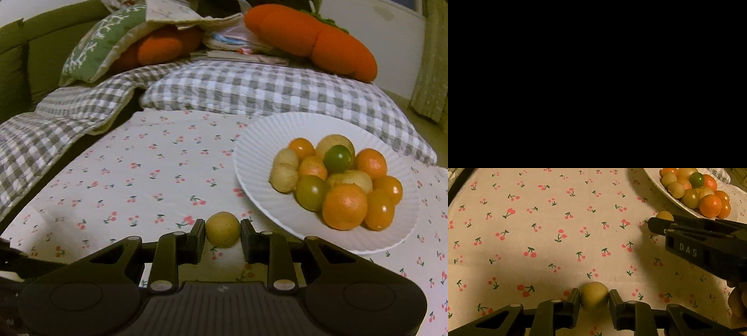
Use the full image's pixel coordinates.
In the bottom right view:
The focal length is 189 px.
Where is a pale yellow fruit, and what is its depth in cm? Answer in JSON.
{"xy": [594, 296], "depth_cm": 14.7}
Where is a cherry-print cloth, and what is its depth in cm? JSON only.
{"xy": [539, 229], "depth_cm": 21.9}
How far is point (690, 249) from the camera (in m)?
0.13
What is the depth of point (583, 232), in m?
0.23
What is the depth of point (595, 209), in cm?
25.3
